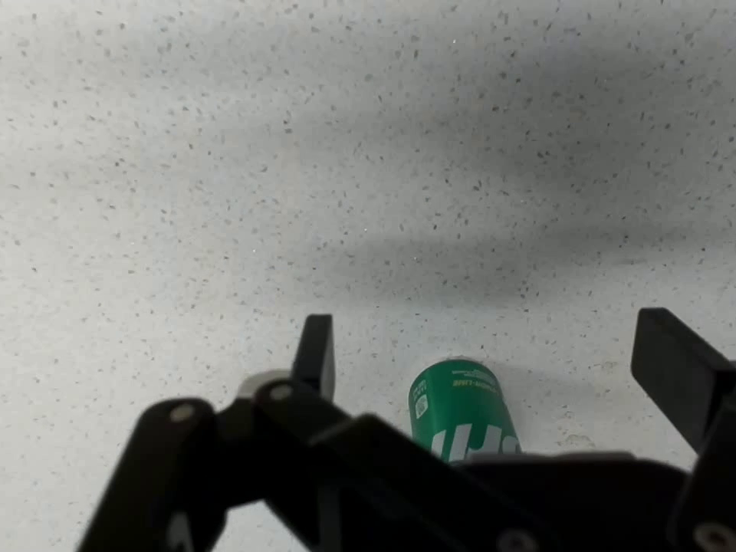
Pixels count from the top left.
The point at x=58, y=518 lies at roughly 39.9 centimeters from the camera.
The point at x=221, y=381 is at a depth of 34.6 centimeters.
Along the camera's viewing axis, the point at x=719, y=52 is 25.7 centimeters out.
